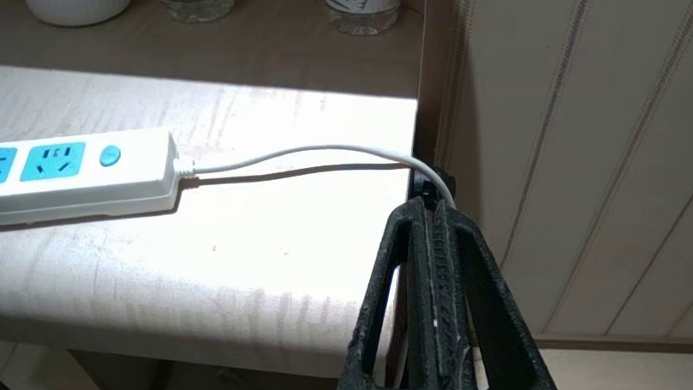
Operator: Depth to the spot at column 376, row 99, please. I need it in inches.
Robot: 17.7 inches
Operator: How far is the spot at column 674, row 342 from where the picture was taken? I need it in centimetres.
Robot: 100.2 centimetres
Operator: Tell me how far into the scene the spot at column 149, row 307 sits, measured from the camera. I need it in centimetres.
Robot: 32.1 centimetres
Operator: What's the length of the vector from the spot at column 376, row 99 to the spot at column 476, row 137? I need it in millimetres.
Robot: 296 millimetres
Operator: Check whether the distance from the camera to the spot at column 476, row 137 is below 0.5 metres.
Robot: nope
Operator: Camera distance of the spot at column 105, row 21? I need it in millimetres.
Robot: 555 millimetres
